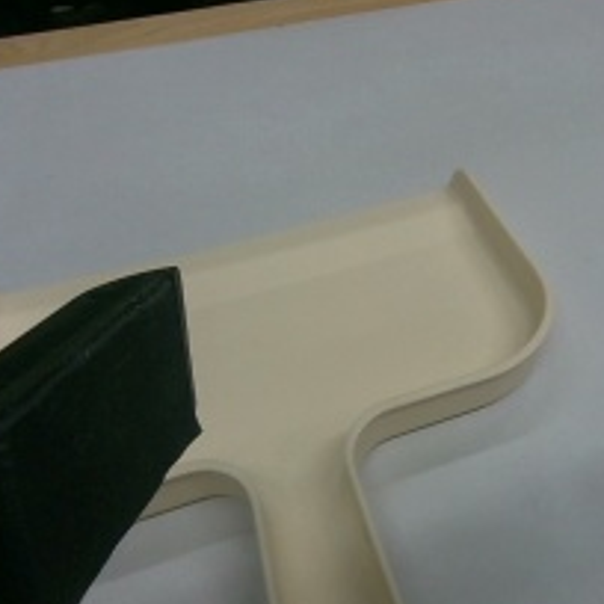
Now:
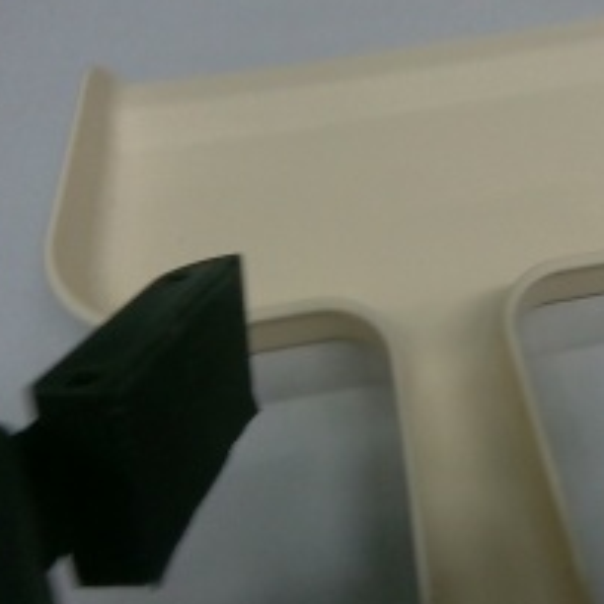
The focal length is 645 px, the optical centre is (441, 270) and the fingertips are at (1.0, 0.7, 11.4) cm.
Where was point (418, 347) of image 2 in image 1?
[276, 493]
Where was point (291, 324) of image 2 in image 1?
[169, 488]
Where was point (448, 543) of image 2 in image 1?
out of view
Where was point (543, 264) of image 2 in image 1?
[378, 405]
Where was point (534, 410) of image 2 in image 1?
[376, 536]
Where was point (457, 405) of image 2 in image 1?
[311, 541]
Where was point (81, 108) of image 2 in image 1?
out of view
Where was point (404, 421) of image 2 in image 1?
[266, 563]
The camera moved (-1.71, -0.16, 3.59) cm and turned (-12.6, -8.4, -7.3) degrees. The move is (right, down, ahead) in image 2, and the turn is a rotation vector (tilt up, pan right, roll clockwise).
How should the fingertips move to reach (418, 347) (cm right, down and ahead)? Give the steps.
Match in image 1: (276, 493)
Lens distortion: small
Without the rotation = (276, 493) rotated by (12.6, 8.4, 7.3) degrees = (363, 324)
Parallax in x = 363 - 418 = -55 px
Pixels from centre = 363 - 441 = -78 px
Depth = (focal length * move right - pixels from centre * move ahead) / parallax = (645 * (-1.71) - (-78) * 3.59) / (-55) = (-1102.95 - (-280.02)) / (-55) = -822.93 / (-55) = 15.0 cm
Right of the camera = (x - centre x) * depth / focal length = (418 - 441) * 15.0 / 645 = -0.5 cm
Down from the camera = (y - centre y) * depth / focal length = (347 - 270) * 15.0 / 645 = 1.8 cm
From the fingertips = (right, down, depth) - fingertips = (-0.5, 1.8, 15.0) - (1.0, 0.7, 11.4) = (-1.5, 1.1, 3.6) cm
Would the fingertips close on that exact spot? no
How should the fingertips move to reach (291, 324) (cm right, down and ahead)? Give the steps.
Match in image 1: (169, 488)
Lens distortion: too large to triangulate
Depth by eye ≈ 14.5 cm
Right of the camera = (x - centre x) * depth / focal length = (291 - 441) * 14.5 / 645 = -3.4 cm
Down from the camera = (y - centre y) * depth / focal length = (324 - 270) * 14.5 / 645 = 1.2 cm
From the fingertips = (right, down, depth) - fingertips = (-3.4, 1.2, 14.5) - (1.0, 0.7, 11.4) = (-4.4, 0.5, 3.1) cm
Would the fingertips close on that exact spot? no
